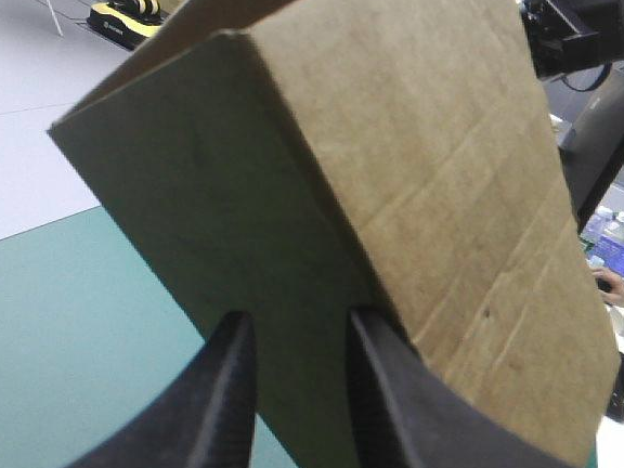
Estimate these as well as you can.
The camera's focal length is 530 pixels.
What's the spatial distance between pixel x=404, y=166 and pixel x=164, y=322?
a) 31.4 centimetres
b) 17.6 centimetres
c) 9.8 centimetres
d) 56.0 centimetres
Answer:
d
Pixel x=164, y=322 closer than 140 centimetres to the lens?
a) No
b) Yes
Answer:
b
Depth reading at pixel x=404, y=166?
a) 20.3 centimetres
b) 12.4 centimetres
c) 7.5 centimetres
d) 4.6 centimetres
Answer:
b
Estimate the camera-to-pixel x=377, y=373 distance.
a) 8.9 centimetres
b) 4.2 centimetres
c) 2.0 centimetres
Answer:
a
